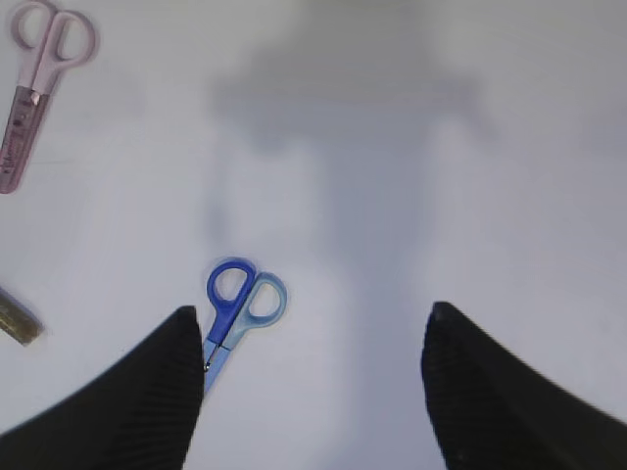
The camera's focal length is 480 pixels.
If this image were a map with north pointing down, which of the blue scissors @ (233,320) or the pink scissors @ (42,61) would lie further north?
the blue scissors

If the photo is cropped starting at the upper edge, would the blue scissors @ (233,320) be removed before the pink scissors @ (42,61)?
no

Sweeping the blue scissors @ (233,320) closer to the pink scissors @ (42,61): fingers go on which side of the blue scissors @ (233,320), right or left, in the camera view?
right

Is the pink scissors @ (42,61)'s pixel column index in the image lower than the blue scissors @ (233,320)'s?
yes

